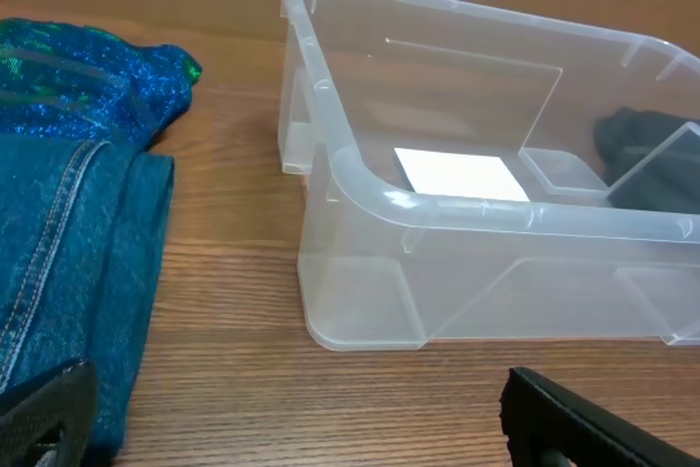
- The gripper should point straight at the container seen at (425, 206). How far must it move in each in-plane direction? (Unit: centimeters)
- 4.7 centimetres right; 1.4 centimetres up
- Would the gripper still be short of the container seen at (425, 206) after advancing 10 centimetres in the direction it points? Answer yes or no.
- no
